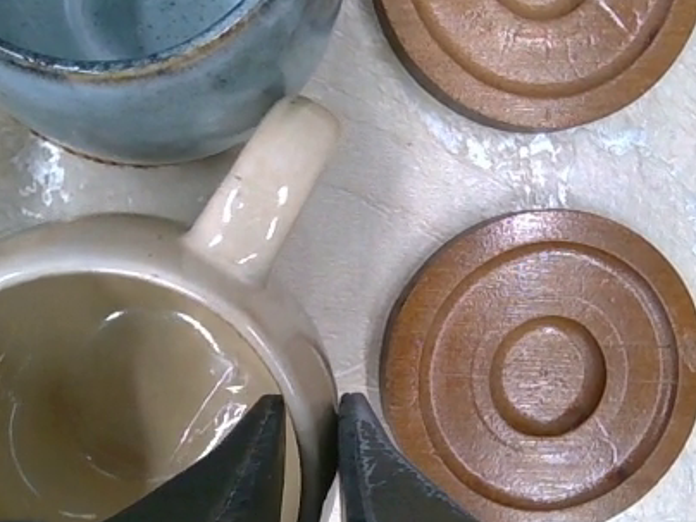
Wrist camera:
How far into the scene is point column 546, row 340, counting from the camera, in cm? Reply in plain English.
The distance from the camera to point column 546, row 340 is 22.1cm.
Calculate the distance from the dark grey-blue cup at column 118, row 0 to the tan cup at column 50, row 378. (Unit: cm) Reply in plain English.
The 3D distance between the dark grey-blue cup at column 118, row 0 and the tan cup at column 50, row 378 comes to 10.8cm.
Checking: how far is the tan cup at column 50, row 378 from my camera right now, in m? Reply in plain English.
The tan cup at column 50, row 378 sits 0.165m from the camera.
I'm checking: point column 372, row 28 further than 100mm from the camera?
yes
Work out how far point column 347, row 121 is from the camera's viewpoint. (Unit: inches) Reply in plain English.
The depth of point column 347, row 121 is 8.6in.
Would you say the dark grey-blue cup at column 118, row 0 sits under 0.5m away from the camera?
yes
